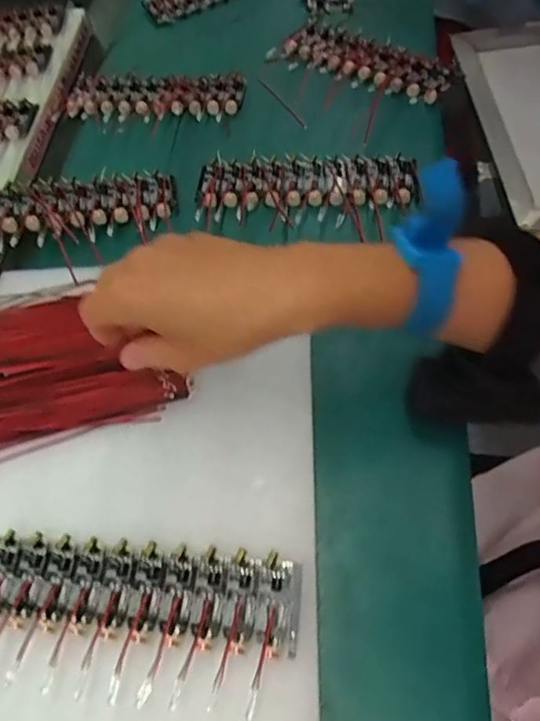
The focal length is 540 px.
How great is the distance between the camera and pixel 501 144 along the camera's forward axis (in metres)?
0.747

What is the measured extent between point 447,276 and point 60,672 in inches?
9.85

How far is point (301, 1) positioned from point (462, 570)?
1.726ft

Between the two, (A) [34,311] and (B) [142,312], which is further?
(A) [34,311]

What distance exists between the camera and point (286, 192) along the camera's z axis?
1.319ft

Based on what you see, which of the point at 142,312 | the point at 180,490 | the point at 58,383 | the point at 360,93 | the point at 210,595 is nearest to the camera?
the point at 142,312

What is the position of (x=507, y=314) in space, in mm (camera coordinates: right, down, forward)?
(111, -22, 254)

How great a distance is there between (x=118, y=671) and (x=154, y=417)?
0.130 m

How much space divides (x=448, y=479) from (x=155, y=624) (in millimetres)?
171

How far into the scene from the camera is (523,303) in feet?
0.815

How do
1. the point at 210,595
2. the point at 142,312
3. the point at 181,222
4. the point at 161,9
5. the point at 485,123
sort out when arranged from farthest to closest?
1. the point at 485,123
2. the point at 161,9
3. the point at 181,222
4. the point at 210,595
5. the point at 142,312

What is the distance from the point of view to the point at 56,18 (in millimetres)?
528

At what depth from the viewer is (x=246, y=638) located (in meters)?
0.252

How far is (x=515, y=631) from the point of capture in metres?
0.340

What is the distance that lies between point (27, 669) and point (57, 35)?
1.738 feet

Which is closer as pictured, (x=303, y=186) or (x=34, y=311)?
(x=34, y=311)

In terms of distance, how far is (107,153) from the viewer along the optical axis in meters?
0.441

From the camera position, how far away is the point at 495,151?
0.742m

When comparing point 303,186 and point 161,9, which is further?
point 161,9

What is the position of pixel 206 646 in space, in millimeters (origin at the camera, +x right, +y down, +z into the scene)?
(-29, 132, 250)

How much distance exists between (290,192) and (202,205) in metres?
0.067

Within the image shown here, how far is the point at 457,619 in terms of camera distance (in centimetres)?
27.8

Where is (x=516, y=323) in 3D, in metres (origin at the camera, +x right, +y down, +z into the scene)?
(0.116, -0.017, 0.254)
